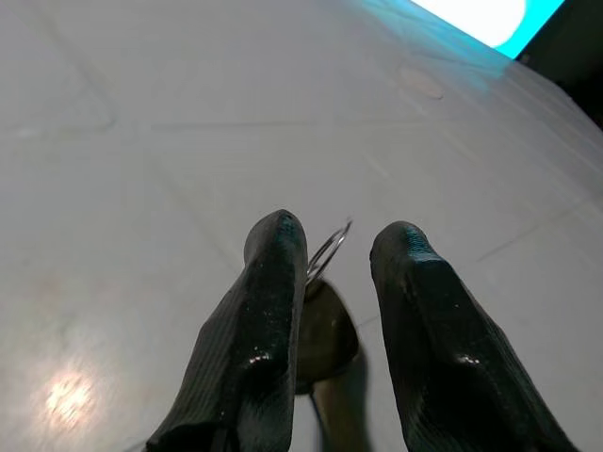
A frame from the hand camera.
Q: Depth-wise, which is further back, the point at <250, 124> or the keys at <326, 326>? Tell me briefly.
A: The point at <250, 124> sits farther back.
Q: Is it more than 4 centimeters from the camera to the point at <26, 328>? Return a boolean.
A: True
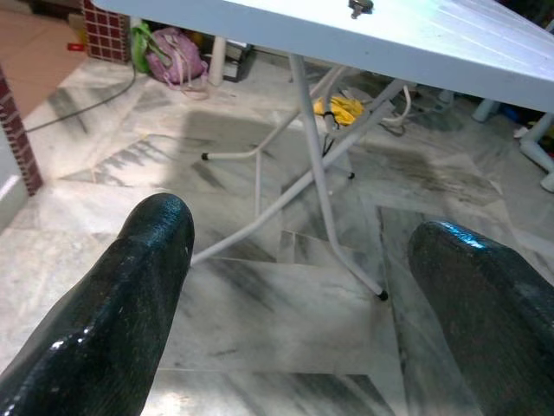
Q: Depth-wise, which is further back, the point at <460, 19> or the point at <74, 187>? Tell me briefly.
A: The point at <74, 187> sits farther back.
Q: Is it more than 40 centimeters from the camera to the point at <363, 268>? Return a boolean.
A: True
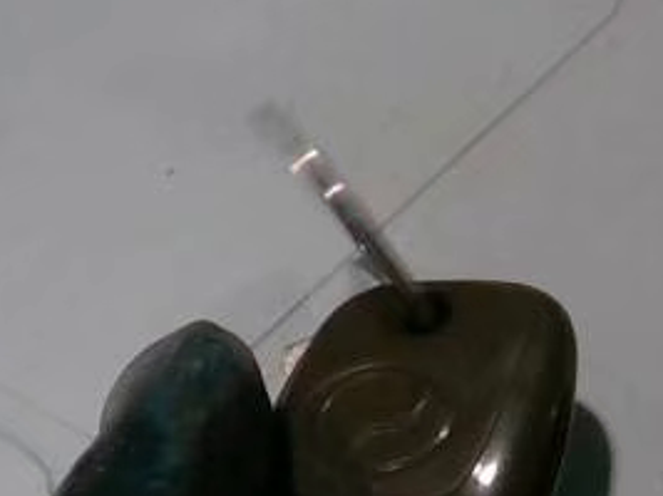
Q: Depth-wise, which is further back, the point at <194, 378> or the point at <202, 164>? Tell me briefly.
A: The point at <202, 164> sits farther back.
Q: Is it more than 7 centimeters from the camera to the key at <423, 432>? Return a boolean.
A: True
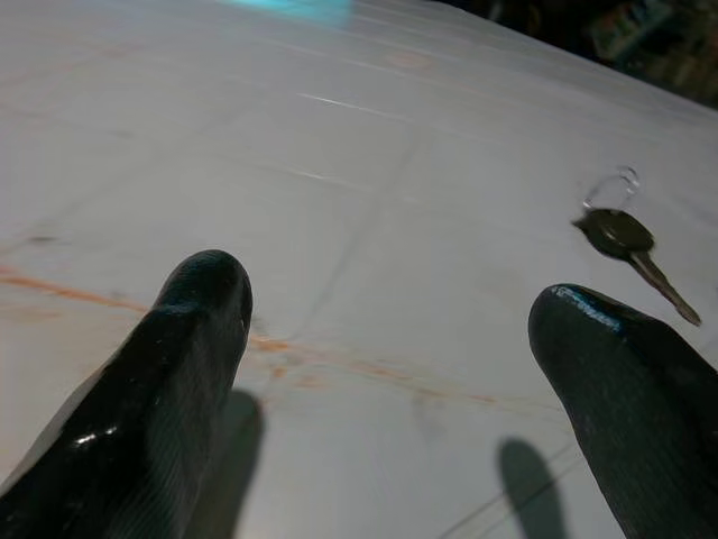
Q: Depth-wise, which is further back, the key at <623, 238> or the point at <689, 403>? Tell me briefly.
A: The key at <623, 238> sits farther back.
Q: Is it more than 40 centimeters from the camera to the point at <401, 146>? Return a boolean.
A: False
